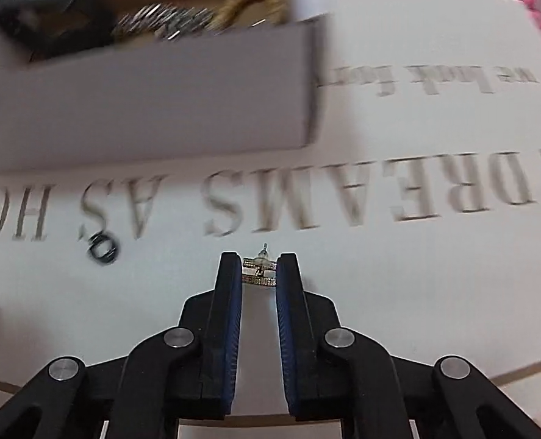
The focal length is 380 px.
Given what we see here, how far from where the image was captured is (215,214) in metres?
0.15

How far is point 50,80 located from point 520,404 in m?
0.22

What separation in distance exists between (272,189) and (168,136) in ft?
0.16

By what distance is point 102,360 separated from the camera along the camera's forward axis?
0.14 meters

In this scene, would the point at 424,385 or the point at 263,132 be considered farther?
the point at 263,132

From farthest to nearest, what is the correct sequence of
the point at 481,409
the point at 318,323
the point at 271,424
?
the point at 271,424 > the point at 318,323 > the point at 481,409

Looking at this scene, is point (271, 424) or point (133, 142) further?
point (133, 142)

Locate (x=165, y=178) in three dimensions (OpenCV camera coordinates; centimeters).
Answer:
(-4.6, -1.8, 16.2)

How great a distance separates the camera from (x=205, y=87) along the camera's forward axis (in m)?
0.12

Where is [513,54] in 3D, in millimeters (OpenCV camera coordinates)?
(149, -94, 177)

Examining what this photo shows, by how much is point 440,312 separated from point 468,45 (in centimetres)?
15.1

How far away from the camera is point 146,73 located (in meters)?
0.11

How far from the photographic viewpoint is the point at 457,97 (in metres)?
0.17

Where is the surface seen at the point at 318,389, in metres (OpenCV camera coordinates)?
(0.010, 0.034, 0.069)

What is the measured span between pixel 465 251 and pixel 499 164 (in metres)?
0.05

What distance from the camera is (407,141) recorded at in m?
0.16

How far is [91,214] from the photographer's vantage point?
0.16 m

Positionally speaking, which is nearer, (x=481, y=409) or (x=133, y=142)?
(x=481, y=409)

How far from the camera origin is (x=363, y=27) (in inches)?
7.36

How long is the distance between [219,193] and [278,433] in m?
0.10

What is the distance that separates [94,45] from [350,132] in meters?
0.15

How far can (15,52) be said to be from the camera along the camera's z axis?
17.5cm

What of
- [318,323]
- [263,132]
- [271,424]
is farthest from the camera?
[263,132]
